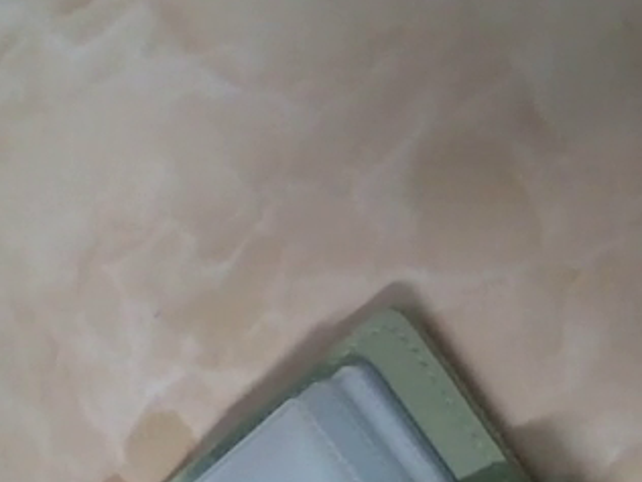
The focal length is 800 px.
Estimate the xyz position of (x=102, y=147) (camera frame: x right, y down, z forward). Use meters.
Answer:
(-0.047, -0.020, 0.181)

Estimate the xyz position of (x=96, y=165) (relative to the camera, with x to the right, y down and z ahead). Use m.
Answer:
(-0.049, -0.016, 0.183)

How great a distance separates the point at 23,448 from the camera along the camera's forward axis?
8.69 inches

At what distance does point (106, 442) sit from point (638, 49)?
5.99 inches

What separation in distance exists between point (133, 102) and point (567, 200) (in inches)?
3.73

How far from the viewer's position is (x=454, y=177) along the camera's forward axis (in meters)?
0.14

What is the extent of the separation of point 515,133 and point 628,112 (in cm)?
1.8

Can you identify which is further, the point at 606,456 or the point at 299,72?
the point at 299,72

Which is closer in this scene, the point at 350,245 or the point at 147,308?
the point at 350,245

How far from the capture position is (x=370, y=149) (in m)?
0.14

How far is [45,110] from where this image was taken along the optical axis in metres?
0.19

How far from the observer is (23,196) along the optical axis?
0.20 m

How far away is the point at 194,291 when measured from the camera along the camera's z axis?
0.570ft

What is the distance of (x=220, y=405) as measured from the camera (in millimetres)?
175

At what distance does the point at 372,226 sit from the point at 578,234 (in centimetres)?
3.8

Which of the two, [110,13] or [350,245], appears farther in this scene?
[110,13]

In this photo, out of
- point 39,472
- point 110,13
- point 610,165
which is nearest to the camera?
point 610,165

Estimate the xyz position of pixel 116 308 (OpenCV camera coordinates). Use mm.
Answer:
(-47, 16, 189)

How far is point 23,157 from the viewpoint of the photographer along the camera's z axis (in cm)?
19.7

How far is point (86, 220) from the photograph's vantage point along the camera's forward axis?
18.8cm

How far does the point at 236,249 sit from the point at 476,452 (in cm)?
6.3

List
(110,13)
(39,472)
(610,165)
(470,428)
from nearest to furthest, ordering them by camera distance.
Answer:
(610,165) → (470,428) → (110,13) → (39,472)
